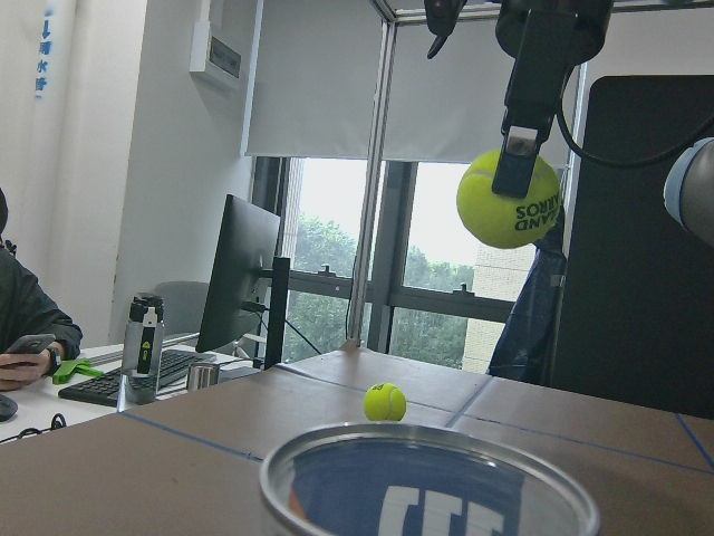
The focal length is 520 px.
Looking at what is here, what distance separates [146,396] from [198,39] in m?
2.017

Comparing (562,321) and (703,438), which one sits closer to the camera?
(703,438)

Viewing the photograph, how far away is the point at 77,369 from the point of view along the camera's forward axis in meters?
1.206

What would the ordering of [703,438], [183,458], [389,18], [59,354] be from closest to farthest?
[183,458]
[703,438]
[59,354]
[389,18]

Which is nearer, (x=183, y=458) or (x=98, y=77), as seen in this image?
(x=183, y=458)

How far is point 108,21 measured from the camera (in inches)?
87.65

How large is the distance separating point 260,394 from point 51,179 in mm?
1949

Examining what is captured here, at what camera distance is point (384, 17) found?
1.361 metres

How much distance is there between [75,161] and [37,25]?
568 mm

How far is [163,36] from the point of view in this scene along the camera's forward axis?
2288 mm

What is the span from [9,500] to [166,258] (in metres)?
2.135

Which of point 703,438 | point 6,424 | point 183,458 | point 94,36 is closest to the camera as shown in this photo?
point 183,458

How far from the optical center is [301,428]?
0.753m

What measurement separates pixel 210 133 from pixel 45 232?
903 mm

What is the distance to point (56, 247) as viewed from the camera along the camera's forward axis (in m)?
2.332

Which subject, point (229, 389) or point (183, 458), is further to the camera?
point (229, 389)

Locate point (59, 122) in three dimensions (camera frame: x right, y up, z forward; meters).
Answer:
(-1.308, 0.652, 2.271)

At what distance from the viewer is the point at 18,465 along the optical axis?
0.532 m

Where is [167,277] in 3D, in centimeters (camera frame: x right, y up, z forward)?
(-92.1, -3.2, 252.0)

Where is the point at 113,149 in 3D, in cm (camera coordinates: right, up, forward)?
(-105.2, 52.4, 223.2)

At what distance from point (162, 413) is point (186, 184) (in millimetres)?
2005

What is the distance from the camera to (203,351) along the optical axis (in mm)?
1006

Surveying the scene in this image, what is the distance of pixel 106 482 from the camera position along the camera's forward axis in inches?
20.44
